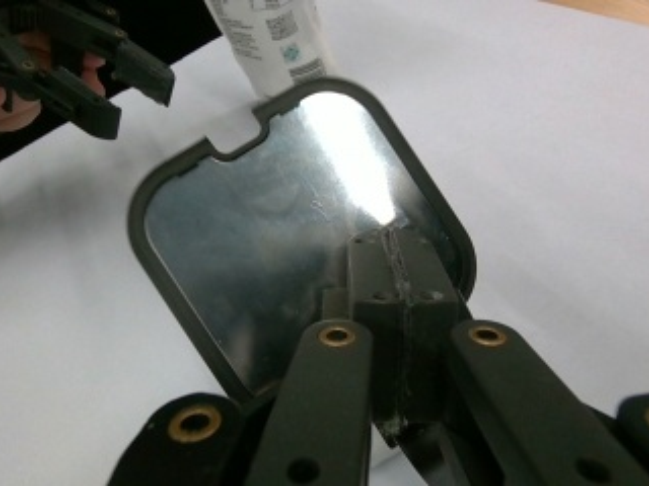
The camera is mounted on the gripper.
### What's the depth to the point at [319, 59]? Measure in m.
About 0.322 m

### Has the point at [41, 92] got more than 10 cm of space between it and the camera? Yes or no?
Yes

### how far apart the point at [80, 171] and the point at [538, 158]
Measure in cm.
About 38.2 cm

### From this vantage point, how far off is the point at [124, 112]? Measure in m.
About 0.457 m

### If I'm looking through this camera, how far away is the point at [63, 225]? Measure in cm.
About 36.4 cm

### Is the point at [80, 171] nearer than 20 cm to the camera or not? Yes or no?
No

